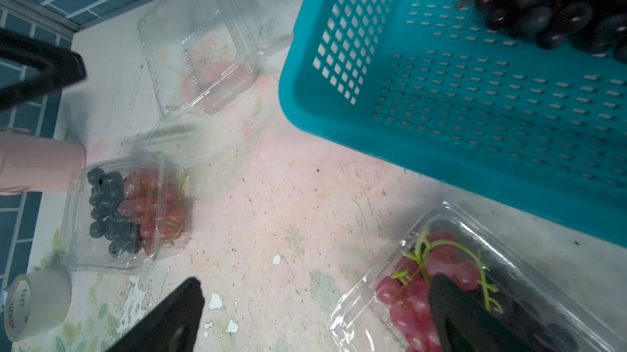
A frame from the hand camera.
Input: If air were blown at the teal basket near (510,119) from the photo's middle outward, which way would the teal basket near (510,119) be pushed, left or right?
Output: right
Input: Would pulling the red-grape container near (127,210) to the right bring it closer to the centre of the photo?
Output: yes
